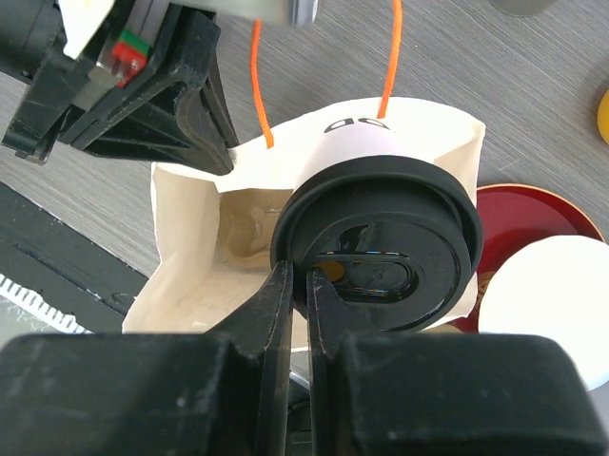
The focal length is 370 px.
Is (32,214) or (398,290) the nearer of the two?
(398,290)

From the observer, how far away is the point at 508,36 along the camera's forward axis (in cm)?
45.7

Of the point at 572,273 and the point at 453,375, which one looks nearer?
the point at 453,375

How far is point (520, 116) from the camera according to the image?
0.469 metres

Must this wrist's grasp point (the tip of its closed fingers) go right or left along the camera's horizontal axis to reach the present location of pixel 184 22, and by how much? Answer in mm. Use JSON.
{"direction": "left", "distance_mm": 33}

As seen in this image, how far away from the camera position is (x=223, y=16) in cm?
44.9

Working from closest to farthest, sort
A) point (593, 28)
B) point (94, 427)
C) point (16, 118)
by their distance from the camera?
point (94, 427) → point (16, 118) → point (593, 28)

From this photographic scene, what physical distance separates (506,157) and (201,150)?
16.77 inches

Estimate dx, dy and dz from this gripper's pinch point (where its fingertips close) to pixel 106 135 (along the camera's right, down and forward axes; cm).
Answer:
(-8.7, -6.0, 1.7)

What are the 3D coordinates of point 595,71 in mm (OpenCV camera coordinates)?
(363, -196, 464)

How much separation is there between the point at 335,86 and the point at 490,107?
198mm

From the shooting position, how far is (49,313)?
0.489m

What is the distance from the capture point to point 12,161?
1.528 ft

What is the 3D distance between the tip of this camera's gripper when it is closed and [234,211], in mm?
285

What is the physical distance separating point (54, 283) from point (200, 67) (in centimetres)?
49.3

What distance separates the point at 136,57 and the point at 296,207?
7.1cm

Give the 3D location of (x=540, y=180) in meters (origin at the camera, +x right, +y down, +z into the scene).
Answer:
(0.304, -0.061, 0.480)

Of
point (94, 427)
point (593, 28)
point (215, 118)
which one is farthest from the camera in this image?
point (593, 28)

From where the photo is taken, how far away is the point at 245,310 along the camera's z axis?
0.093 meters

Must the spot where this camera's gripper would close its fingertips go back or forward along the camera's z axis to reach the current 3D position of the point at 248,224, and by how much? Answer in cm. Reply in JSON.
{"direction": "forward", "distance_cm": 27.9}

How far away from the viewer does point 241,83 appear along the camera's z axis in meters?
0.459

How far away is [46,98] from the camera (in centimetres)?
11.6

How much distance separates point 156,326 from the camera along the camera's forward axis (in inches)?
10.19

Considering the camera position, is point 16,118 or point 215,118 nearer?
point 16,118

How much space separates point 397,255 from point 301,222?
0.038m

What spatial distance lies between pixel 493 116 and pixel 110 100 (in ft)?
1.545

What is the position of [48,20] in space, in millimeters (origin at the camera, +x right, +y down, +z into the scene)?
(-74, -60, 106)
